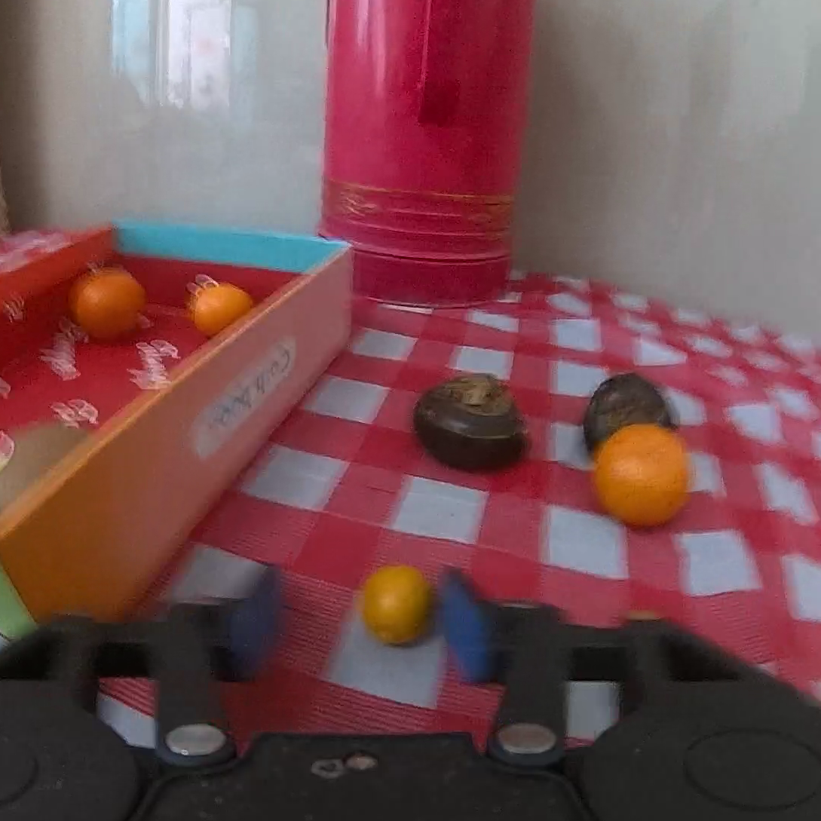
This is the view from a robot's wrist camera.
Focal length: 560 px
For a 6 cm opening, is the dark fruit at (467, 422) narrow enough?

Yes

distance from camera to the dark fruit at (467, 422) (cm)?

21.1 cm

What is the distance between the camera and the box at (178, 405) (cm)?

15.7 cm

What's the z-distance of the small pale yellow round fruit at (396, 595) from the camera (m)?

0.146 m

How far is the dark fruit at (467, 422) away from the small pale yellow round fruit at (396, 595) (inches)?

3.4 in

